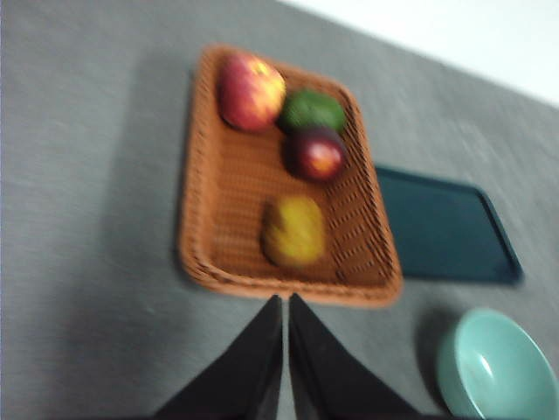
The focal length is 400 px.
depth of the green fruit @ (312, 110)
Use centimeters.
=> 44.4
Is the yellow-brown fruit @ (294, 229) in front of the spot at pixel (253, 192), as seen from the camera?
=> yes
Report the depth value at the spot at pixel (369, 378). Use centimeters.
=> 7.7
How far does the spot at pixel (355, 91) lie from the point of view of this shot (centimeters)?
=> 62.1
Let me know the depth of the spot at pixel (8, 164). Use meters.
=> 0.329
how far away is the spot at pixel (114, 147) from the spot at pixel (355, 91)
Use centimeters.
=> 38.5
